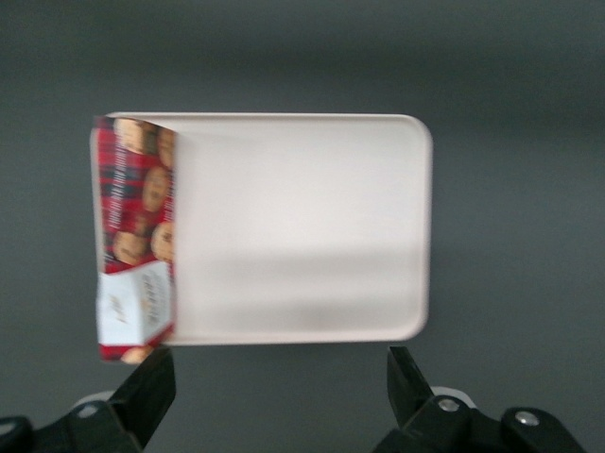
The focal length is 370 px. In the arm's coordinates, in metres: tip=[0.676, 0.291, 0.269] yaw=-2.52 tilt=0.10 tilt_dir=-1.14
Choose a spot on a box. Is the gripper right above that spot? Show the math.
Box: at (135, 231)
Where the gripper would land: (289, 260)
Error right in the picture ≈ -0.154 m
Error up in the picture ≈ 0.040 m
Picture right, in the arm's axes = (cos(yaw), sin(yaw)) = (cos(-2.52), sin(-2.52)) = (-0.813, -0.582)
Picture up, in the arm's axes = (-sin(yaw), cos(yaw)) = (0.582, -0.813)
Move = error right × picture right + error up × picture up = -0.154 × (-0.813, -0.582) + 0.040 × (0.582, -0.813) = (0.148, 0.057) m
Goal = tip + move = (0.676, 0.291) + (0.148, 0.057) = (0.824, 0.348) m
Distance to move = √(0.148² + 0.057²) = 0.159 m
Lined up (within 0.02 m)? 0.159 ≥ 0.02, so no
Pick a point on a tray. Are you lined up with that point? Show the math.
Tray: at (302, 226)
Where the gripper would land: (289, 260)
Error right in the picture ≈ 0.016 m
Error up in the picture ≈ 0.040 m
Picture right, in the arm's axes = (cos(yaw), sin(yaw)) = (cos(-2.52), sin(-2.52)) = (-0.813, -0.582)
Picture up, in the arm's axes = (-sin(yaw), cos(yaw)) = (0.582, -0.813)
Move = error right × picture right + error up × picture up = 0.016 × (-0.813, -0.582) + 0.040 × (0.582, -0.813) = (0.010, -0.042) m
Goal = tip + move = (0.676, 0.291) + (0.010, -0.042) = (0.686, 0.249) m
Distance to move = √(0.010² + (-0.042)²) = 0.043 m
Lined up (within 0.02 m)? 0.043 ≥ 0.02, so no
